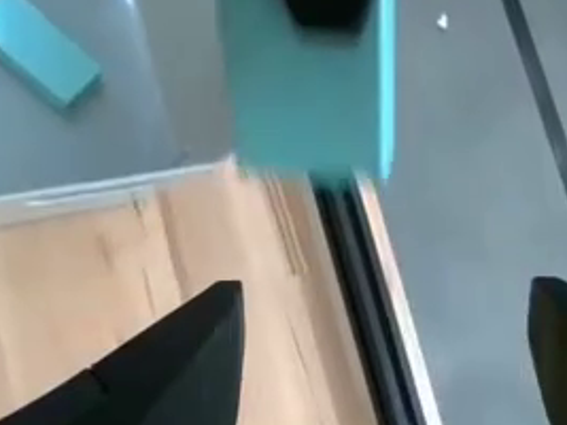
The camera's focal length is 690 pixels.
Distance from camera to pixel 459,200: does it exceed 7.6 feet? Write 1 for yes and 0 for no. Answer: 0
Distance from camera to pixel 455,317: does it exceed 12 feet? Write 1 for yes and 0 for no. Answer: 0
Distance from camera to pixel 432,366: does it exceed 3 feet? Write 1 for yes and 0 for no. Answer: 1
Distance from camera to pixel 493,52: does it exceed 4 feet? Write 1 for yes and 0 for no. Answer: 1
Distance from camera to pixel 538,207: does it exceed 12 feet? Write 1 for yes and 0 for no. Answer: 0
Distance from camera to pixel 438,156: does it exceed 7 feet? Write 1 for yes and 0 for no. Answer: 0
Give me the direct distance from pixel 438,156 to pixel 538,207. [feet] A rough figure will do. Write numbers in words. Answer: One foot
